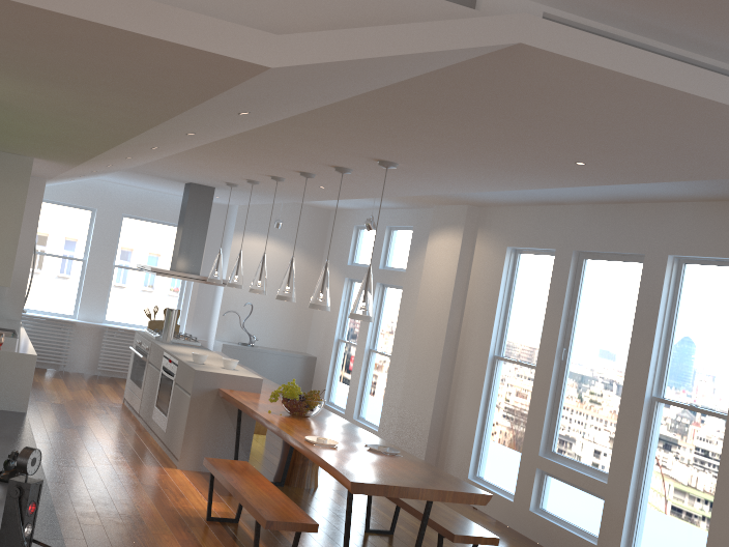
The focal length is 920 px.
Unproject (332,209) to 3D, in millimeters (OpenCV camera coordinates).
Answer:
(-428, -859, 12354)

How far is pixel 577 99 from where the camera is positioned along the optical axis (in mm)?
3315

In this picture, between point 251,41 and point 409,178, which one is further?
point 409,178

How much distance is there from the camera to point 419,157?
17.4 ft

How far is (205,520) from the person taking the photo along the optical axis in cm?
620

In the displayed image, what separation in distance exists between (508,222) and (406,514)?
2789 mm

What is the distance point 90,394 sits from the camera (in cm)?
1039

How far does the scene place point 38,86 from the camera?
3.37 metres

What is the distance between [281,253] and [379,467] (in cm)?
711

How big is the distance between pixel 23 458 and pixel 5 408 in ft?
12.2

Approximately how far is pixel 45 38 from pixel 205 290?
9992 mm

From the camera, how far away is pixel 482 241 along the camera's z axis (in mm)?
8854

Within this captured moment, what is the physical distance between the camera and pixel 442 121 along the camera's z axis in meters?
4.11

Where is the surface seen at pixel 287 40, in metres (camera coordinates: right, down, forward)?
(-0.21, -0.62, 2.44)

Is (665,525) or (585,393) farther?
(585,393)

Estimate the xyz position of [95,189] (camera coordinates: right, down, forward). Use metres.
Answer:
(-3.52, -1.10, 11.82)

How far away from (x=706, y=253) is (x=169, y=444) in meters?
4.60

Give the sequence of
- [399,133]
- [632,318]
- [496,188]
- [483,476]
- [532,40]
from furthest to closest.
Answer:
[483,476] > [632,318] > [496,188] > [399,133] > [532,40]

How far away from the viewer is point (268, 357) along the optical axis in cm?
1189

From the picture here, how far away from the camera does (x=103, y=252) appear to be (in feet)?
39.1

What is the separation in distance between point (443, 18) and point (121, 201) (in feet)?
32.2

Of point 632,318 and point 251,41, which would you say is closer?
point 251,41

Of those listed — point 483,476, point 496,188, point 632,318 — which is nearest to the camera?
point 496,188
